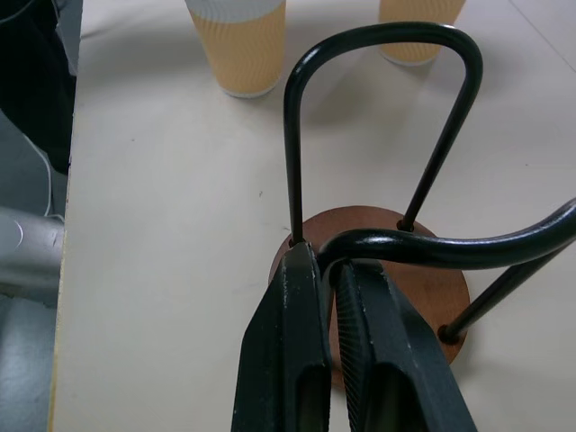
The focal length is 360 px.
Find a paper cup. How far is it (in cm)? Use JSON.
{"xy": [240, 31], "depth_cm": 23.0}
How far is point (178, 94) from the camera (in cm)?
28.8
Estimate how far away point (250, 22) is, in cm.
22.5
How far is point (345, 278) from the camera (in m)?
0.077
